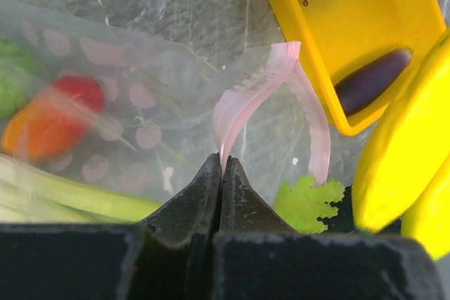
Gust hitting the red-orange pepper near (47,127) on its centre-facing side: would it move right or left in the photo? left
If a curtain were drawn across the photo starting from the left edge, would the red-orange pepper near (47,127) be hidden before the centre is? yes
